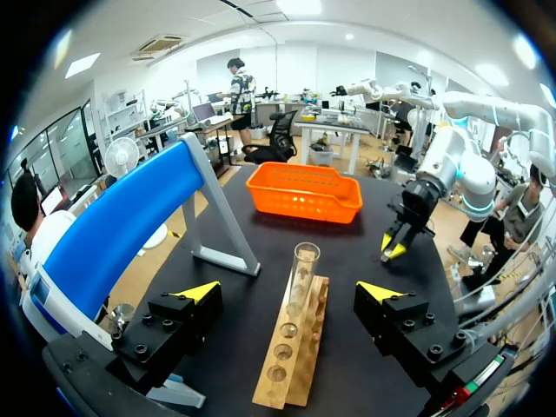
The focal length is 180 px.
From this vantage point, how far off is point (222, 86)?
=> Roughly 428.3 centimeters.
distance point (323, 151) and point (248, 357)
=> Roughly 239.7 centimeters.
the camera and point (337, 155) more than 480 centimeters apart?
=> No.
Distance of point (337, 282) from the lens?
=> Roughly 34.2 centimeters.
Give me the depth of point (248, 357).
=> Roughly 23.0 centimeters.
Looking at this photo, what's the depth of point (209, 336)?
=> Roughly 25.1 centimeters.
